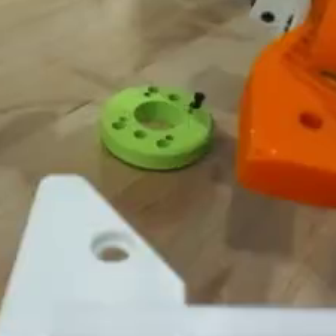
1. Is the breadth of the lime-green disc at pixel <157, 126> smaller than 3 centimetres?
nope
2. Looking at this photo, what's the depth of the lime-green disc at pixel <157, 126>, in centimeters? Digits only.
44.4
